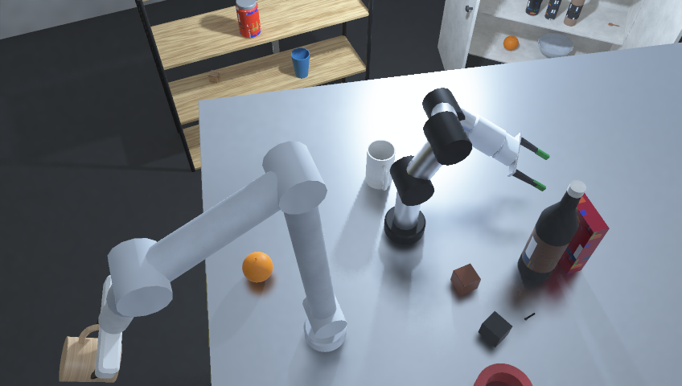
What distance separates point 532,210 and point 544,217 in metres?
0.259

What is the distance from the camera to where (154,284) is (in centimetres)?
69.3

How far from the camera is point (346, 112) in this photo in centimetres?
161.0

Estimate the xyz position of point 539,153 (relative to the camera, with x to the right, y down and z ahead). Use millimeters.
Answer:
(474, -93, 1376)

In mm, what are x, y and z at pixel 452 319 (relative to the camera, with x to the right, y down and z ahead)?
(239, 272, 1235)

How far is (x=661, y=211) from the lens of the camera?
1408 mm

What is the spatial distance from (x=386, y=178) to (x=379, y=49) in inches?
75.34

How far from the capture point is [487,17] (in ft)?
10.511

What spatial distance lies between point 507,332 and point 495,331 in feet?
0.115

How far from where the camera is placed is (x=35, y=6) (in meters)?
3.109

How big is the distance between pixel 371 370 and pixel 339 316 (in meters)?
0.149

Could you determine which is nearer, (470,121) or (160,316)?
(470,121)

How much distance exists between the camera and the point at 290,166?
29.45 inches

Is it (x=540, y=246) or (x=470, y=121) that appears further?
(x=470, y=121)

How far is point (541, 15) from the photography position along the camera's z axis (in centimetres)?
287.1

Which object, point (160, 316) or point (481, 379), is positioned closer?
point (481, 379)

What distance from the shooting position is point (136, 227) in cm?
241.8

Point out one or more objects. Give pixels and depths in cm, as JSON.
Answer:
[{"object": "bottle", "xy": [551, 235], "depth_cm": 115.0}, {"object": "mug", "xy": [377, 167], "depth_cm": 138.2}]
